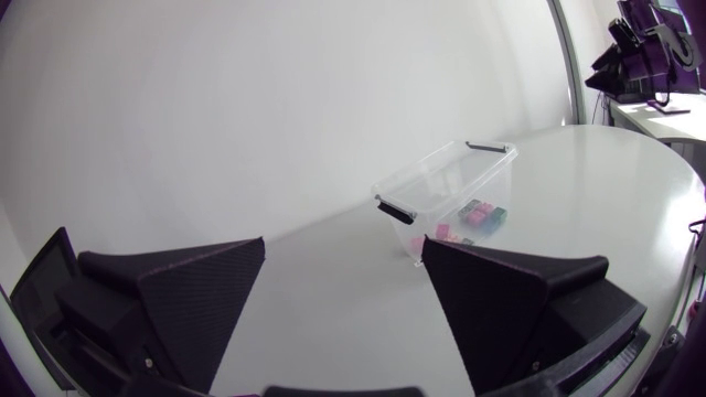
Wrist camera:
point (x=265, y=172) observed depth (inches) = 31.1
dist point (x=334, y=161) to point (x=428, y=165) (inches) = 13.7
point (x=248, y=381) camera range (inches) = 13.2
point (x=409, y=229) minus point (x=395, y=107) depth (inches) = -13.4
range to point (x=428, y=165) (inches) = 21.8
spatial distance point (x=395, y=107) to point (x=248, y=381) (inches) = 33.5
